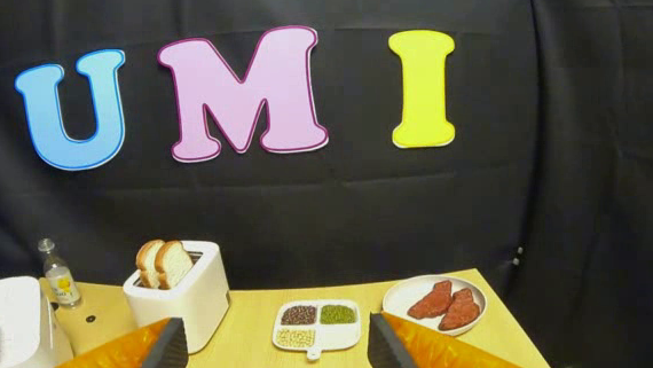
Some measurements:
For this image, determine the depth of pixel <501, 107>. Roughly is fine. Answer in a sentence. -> Pixel <501, 107> sits about 33 inches away.
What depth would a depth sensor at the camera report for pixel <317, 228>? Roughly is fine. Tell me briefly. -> 34 inches or so.
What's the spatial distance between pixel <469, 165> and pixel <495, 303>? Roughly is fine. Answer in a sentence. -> They're about 15 inches apart.
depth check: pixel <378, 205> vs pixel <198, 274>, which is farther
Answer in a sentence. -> That's pixel <378, 205>.
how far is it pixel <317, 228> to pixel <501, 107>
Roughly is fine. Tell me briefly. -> ~23 inches
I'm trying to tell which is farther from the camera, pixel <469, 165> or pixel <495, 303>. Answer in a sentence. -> My answer is pixel <469, 165>.
